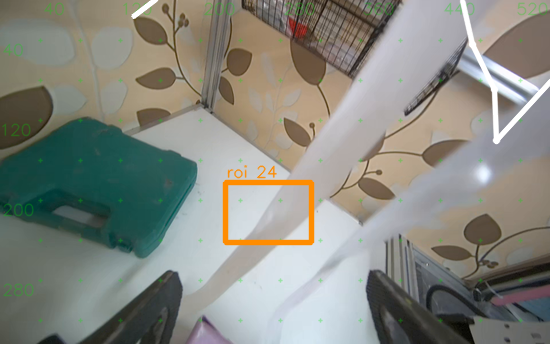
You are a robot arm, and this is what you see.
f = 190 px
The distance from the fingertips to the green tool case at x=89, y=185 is 14.3 inches.
